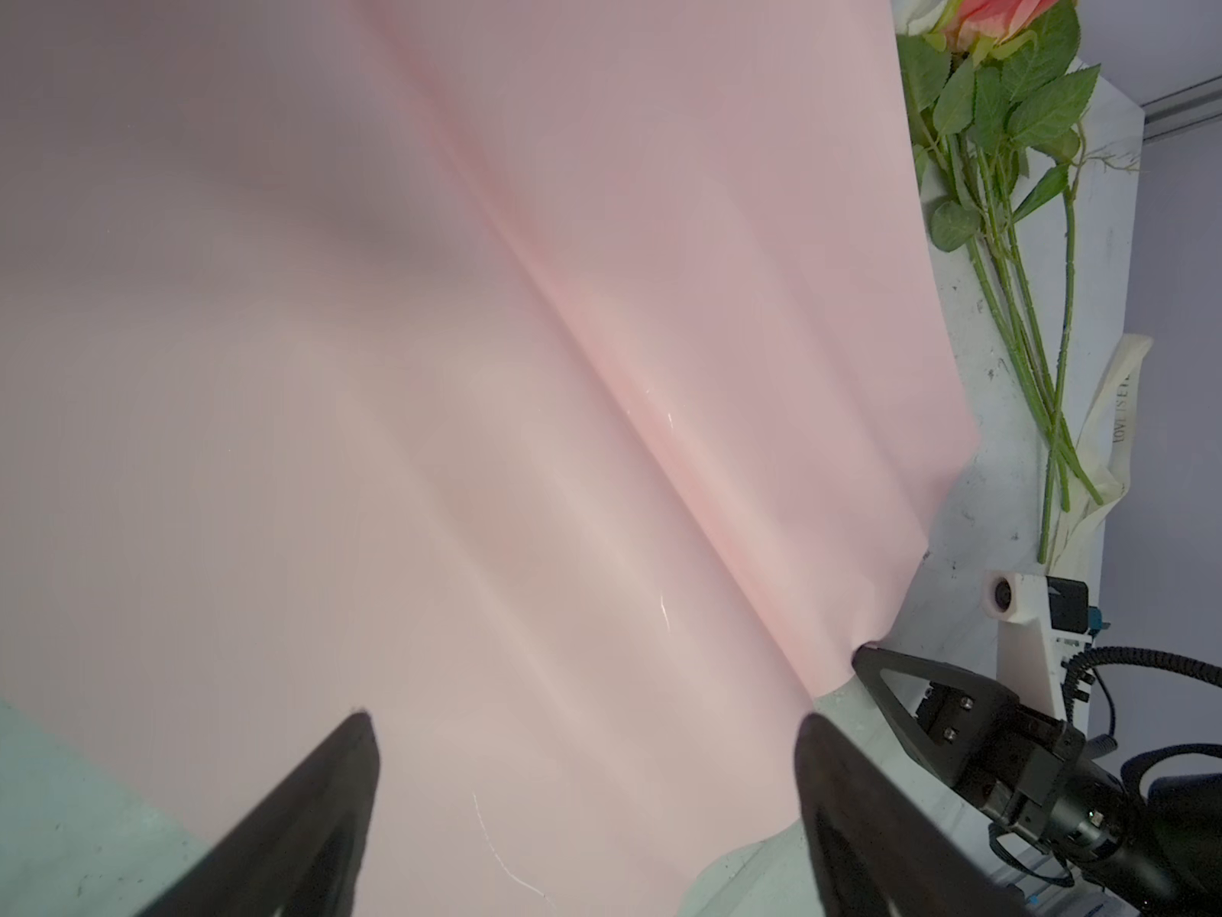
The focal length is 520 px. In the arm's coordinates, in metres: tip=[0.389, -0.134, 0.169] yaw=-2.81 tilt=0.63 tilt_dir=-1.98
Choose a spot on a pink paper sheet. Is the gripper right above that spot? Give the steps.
Pink paper sheet: at (414, 374)
Going straight down, the gripper lands at: (438, 569)
Gap right in the picture ≈ -0.010 m
Gap up in the picture ≈ 0.079 m
Picture right, in the arm's axes = (cos(yaw), sin(yaw)) = (cos(-2.81), sin(-2.81)) = (-0.946, -0.326)
Picture up, in the arm's axes = (-sin(yaw), cos(yaw)) = (0.326, -0.946)
Move = gap right × picture right + gap up × picture up = -0.010 × (-0.946, -0.326) + 0.079 × (0.326, -0.946) = (0.035, -0.071) m
Target = tip + move = (0.389, -0.134) + (0.035, -0.071) = (0.424, -0.205) m
Distance to move = √(0.035² + (-0.071)²) = 0.079 m
Lined up (within 0.02 m)? 0.079 ≥ 0.02, so no
